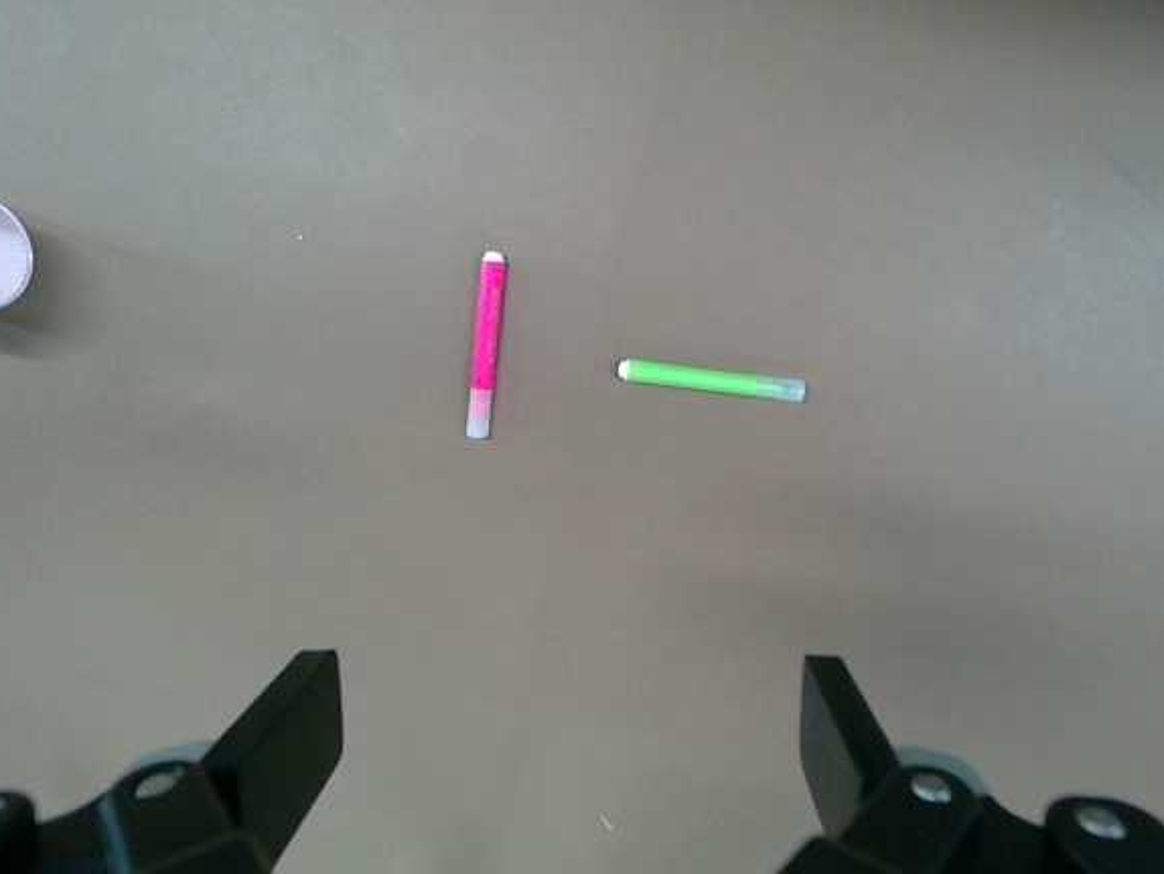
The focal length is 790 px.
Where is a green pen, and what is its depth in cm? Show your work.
Location: (710, 382)
Edges: (617, 368), (806, 393)
Span in pixels = sqrt((806 - 617)^2 + (393 - 368)^2) = 191 px
Physical span: about 13.8 cm
Depth = focal length * physical span / span in pixels = 790 * 13.8 / 191 = 57.1 cm
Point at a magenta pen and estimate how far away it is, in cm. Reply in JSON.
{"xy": [487, 345], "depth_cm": 55.8}
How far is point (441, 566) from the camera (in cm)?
59.0
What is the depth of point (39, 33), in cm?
53.7
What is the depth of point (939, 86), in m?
0.538
